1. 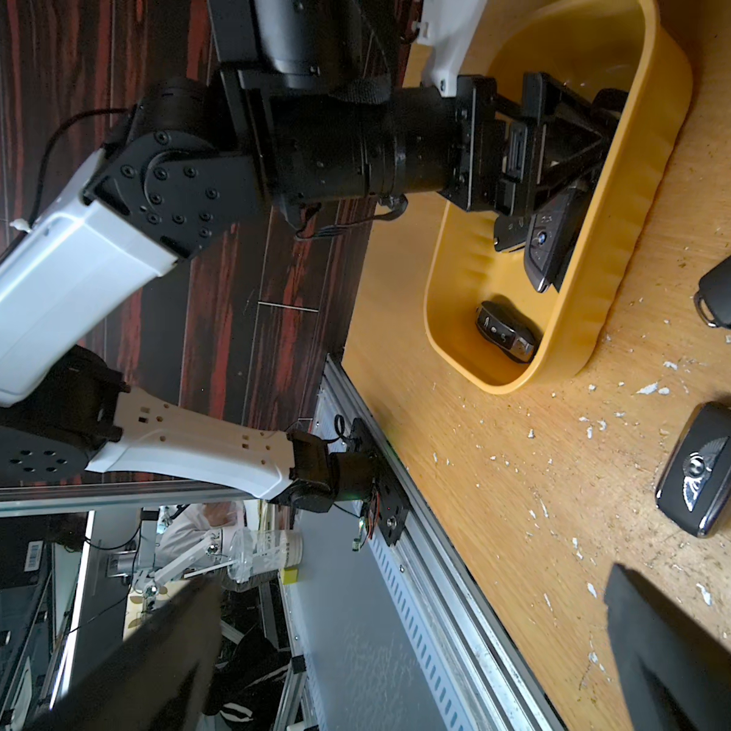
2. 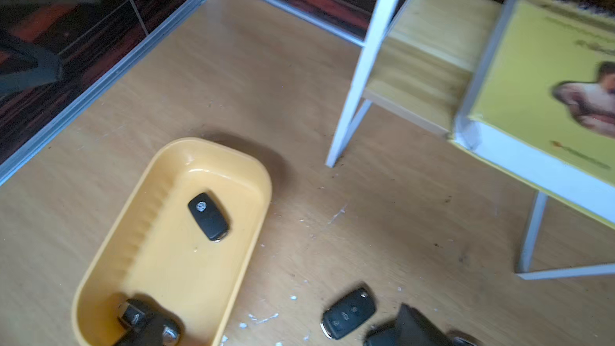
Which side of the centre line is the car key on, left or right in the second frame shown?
Left.
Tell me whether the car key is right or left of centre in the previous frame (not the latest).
Right.
